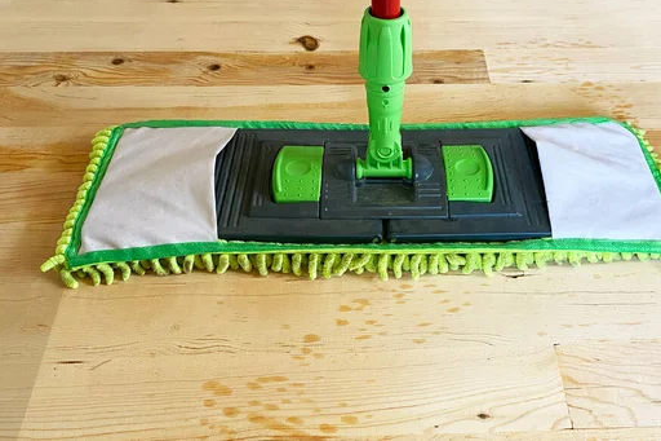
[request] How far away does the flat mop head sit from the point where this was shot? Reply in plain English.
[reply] It's 82.8 centimetres away.
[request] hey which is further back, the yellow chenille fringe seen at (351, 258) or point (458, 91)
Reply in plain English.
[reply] Point (458, 91) is farther.
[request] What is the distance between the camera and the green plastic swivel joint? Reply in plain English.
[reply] Close to 79.1 centimetres.
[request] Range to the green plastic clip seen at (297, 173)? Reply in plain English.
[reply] Roughly 85.0 centimetres.
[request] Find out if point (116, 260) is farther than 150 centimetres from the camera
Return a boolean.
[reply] False
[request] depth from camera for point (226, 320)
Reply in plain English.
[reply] 80.5 centimetres from the camera.
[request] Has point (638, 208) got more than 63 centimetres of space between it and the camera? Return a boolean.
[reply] True
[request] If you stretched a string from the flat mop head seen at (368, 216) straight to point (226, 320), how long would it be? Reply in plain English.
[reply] About 12.5 centimetres, straight-line.
